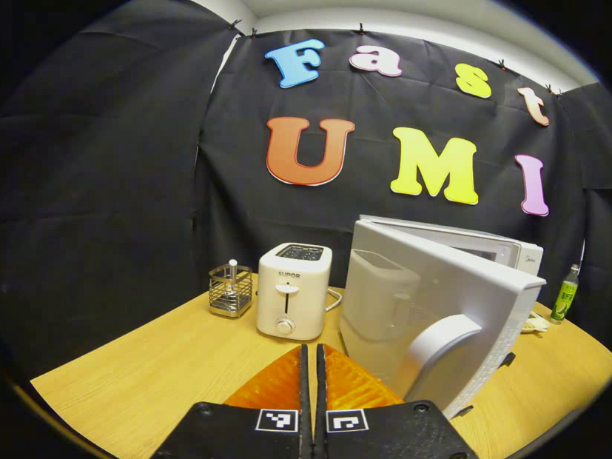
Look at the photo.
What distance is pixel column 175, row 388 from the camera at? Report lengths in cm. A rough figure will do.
20

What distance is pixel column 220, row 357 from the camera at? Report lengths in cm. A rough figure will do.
30

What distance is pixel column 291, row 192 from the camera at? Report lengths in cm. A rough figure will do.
80

